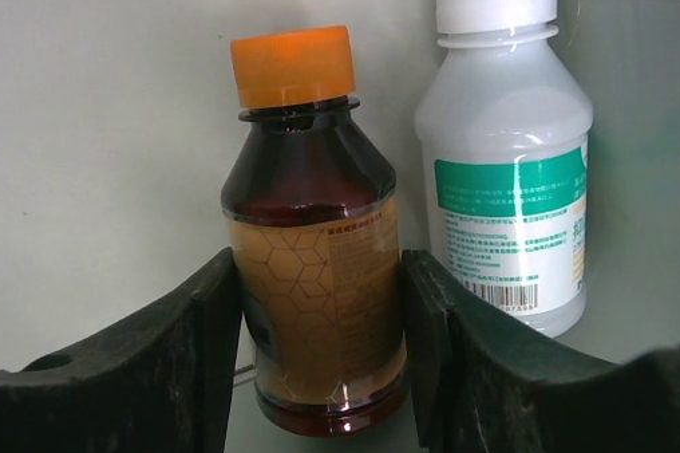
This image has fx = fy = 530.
Give the horizontal offset in the image from the fingertips to the amber bottle at (308, 200). Measure in millimeters. Digits only. Use signs: + is left.

2

How far forward until the jaws are level with the orange cap at (305, 66) in millimeters? Digits only.

12

How far do I need to slide sideways to line up with the orange cap at (305, 66) in millimeters? Digits only. Count left as positive.

2

From where this photo was taken, how far away is the amber bottle at (308, 200) in millimeters? Digits only.

116

